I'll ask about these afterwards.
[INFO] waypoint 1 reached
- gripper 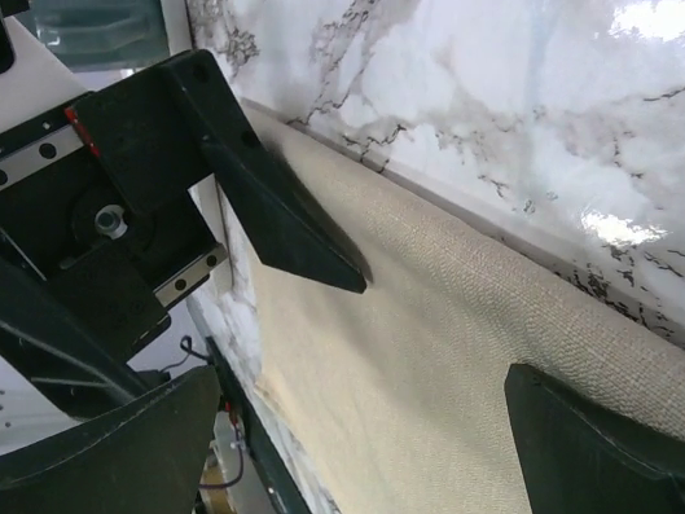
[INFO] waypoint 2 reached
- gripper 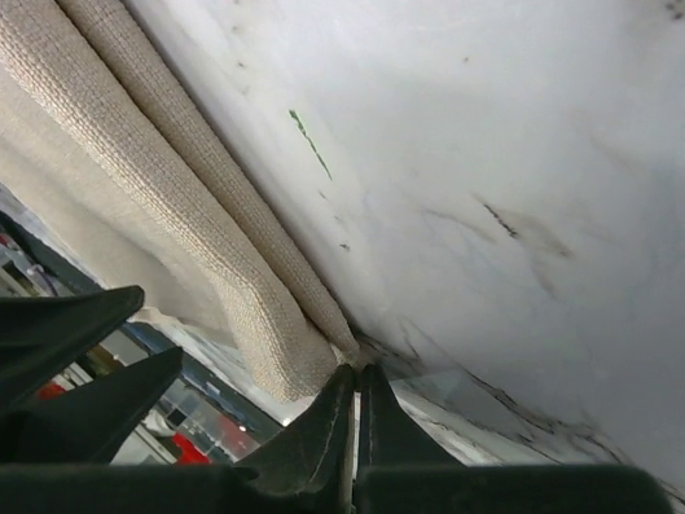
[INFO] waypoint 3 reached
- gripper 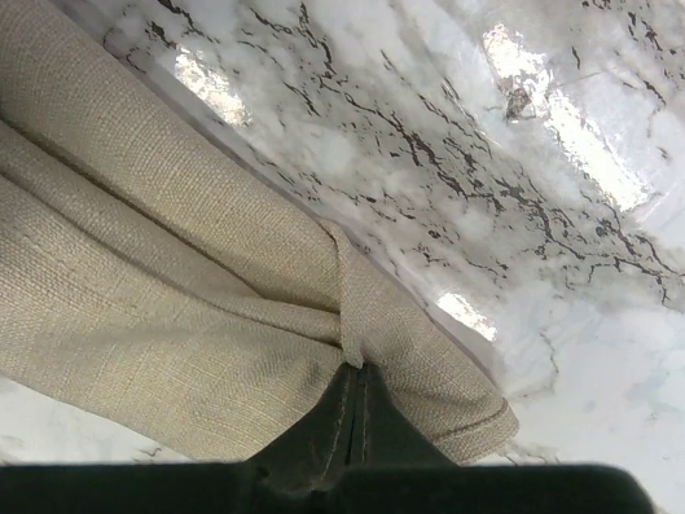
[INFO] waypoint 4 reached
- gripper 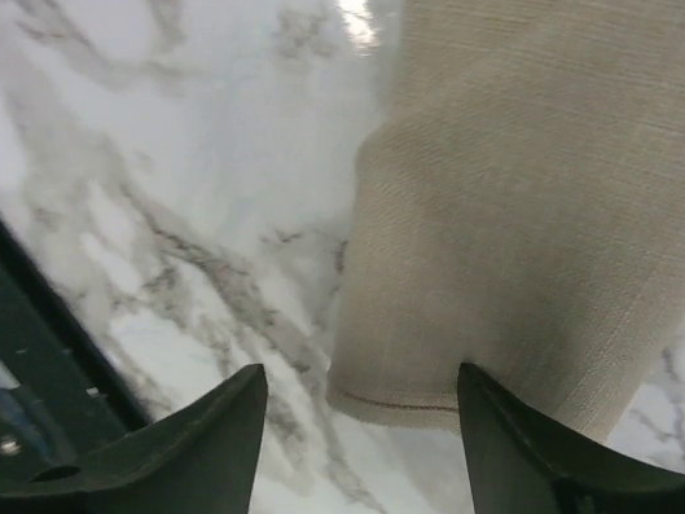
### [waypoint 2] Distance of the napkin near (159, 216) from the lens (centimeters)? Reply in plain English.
Somewhere near 11.0 centimetres.

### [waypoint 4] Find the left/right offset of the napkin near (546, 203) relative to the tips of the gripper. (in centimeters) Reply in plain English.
About 4.8 centimetres right, I think.

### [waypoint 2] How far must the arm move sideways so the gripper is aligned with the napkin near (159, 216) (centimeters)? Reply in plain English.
Just about 4.2 centimetres left.

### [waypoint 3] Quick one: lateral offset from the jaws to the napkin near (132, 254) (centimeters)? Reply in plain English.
Best guess: 5.5 centimetres left.

